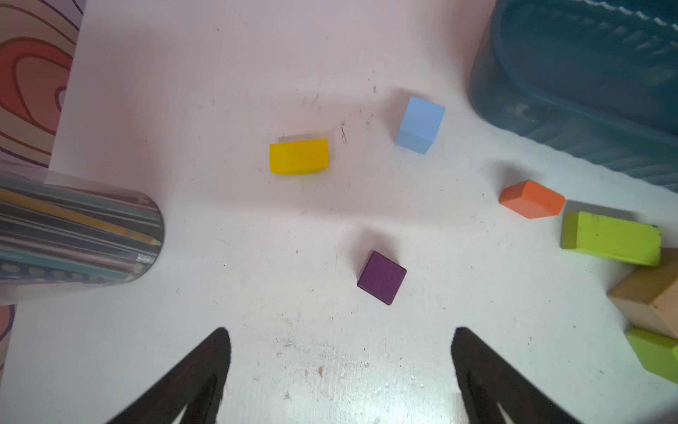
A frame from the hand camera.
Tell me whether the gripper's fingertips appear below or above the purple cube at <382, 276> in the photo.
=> Below
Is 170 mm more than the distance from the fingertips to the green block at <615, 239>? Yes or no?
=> No
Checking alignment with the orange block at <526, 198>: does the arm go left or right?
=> Right
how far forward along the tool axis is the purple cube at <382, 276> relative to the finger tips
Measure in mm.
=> 77 mm
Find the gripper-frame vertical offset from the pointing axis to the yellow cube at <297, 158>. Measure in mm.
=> Up 30 mm
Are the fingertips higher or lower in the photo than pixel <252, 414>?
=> Higher
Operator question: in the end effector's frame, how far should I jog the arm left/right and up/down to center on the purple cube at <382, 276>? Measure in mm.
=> Right 32 mm, down 36 mm
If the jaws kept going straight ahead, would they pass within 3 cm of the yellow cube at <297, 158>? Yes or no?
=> No
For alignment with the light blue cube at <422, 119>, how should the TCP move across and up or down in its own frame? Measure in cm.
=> Right 6.6 cm, up 6.1 cm
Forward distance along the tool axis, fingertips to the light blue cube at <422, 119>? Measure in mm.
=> 138 mm
